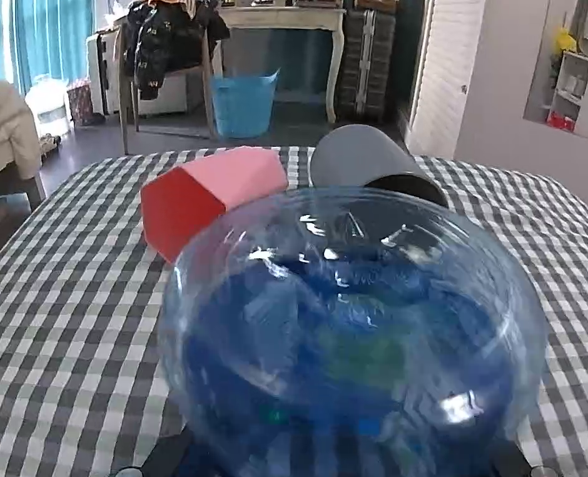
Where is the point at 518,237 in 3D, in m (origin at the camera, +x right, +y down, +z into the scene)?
(0.185, -0.006, 0.283)

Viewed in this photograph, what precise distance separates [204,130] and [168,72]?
515 mm

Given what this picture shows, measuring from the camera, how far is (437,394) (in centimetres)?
6.3

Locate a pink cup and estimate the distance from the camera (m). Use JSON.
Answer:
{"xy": [208, 194], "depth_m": 0.198}

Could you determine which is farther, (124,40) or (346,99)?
(346,99)

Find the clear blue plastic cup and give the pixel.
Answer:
(355,337)

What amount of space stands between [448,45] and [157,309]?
1481 mm

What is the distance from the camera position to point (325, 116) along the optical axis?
233.7 centimetres

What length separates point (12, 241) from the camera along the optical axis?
26.4 cm

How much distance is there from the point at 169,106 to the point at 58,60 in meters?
1.40

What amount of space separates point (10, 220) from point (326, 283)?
1.77 meters

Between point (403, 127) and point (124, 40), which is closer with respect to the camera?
point (124, 40)

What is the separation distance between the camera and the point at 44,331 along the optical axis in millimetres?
187

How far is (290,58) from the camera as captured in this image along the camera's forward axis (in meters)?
2.42

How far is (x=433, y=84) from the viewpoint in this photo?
1.48 m

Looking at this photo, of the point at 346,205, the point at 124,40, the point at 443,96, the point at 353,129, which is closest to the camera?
the point at 346,205

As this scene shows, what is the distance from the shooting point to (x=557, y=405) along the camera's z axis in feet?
0.49

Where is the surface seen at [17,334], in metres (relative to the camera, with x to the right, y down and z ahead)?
(-0.169, 0.048, 0.183)

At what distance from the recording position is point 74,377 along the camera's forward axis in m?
0.16

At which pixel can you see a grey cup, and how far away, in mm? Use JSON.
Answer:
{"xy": [371, 165], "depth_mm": 209}
